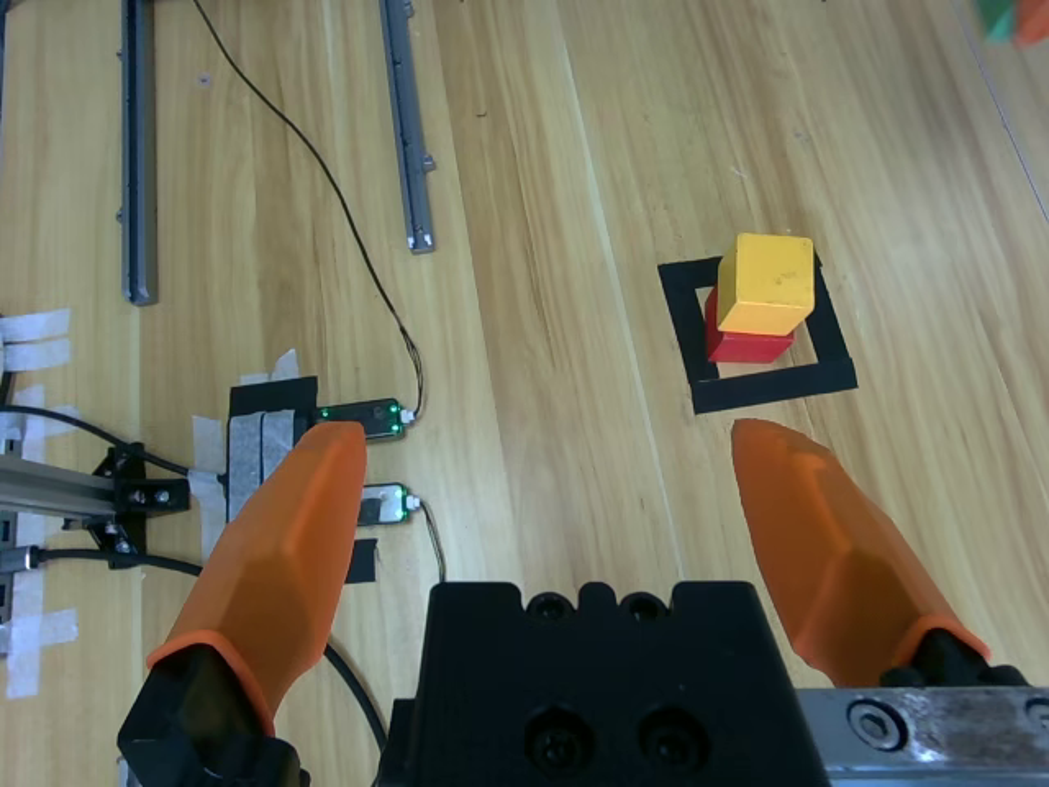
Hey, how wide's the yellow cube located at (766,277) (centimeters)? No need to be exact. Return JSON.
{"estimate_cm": 5}

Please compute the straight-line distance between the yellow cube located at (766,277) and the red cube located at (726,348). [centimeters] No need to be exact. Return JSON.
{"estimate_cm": 6}

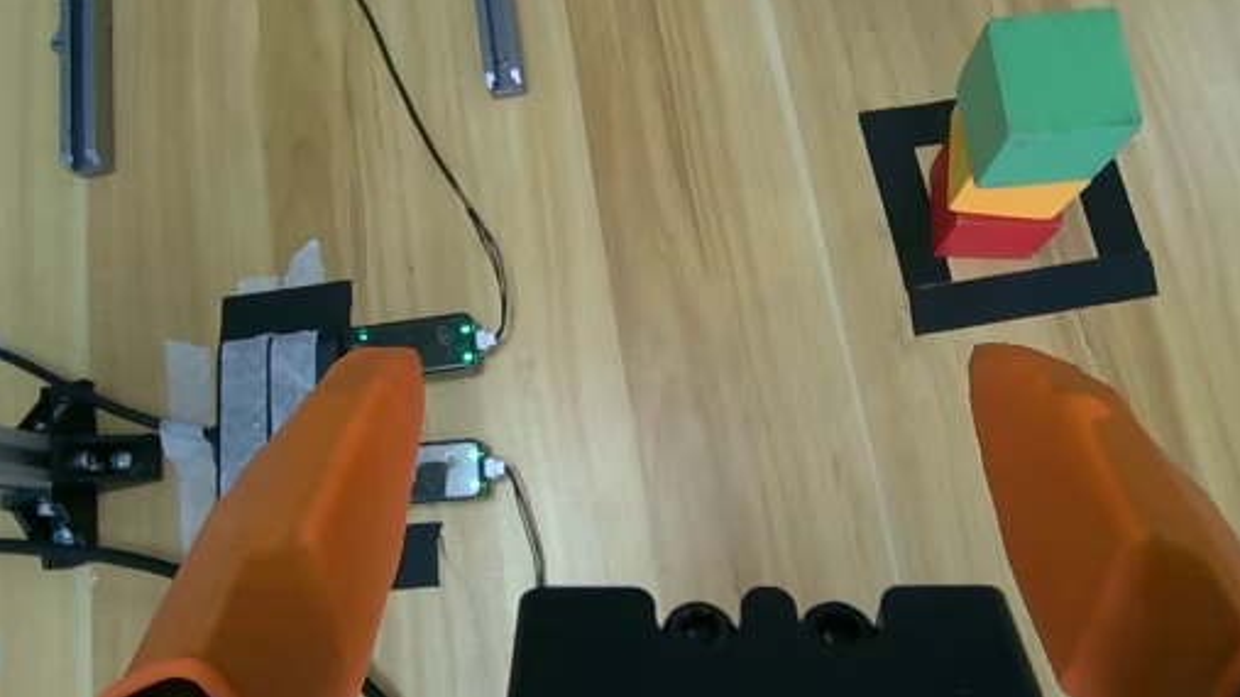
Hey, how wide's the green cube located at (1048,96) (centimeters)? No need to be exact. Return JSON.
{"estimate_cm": 6}

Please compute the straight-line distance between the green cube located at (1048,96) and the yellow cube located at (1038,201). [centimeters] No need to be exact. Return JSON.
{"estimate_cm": 6}

